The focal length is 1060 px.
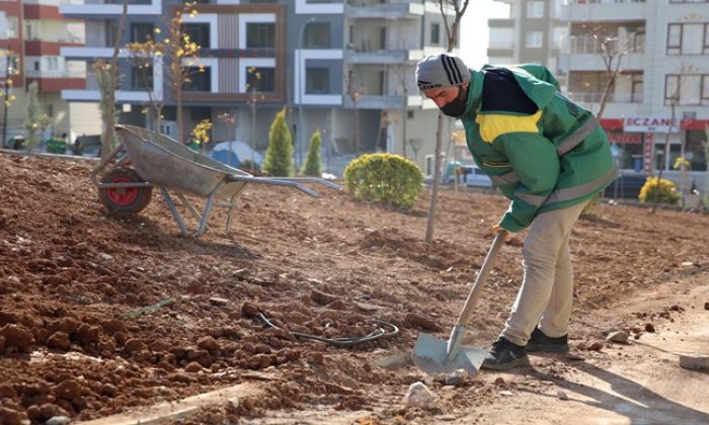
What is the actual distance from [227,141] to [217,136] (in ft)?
4.99

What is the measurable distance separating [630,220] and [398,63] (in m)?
35.5

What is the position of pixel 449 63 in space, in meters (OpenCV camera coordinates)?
(0.48, -0.76, 5.38)

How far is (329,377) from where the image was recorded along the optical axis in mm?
5129

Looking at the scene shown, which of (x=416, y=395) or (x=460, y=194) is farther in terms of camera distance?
(x=460, y=194)

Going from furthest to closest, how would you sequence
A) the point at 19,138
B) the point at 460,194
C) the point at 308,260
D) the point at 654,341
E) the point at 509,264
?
the point at 19,138 > the point at 460,194 > the point at 509,264 > the point at 308,260 > the point at 654,341

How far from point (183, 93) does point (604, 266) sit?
44699 mm

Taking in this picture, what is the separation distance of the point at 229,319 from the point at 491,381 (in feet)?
4.76

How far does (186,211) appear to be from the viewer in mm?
9484

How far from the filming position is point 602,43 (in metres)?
22.7

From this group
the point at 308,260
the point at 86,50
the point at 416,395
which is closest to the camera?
the point at 416,395

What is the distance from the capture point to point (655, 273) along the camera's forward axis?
1021cm

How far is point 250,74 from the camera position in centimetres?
5247

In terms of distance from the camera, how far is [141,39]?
2114 inches

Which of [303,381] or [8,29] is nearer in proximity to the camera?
[303,381]

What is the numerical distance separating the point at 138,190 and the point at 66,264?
2034 mm

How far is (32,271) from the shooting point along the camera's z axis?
19.7 ft

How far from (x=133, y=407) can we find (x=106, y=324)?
95 centimetres

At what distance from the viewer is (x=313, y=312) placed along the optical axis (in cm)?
617

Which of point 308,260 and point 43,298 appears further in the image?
point 308,260

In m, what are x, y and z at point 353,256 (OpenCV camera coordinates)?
(0.00, 0.36, 8.65)

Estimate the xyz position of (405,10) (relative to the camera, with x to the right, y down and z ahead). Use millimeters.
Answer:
(2527, -9984, 52219)

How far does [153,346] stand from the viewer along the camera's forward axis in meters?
5.02
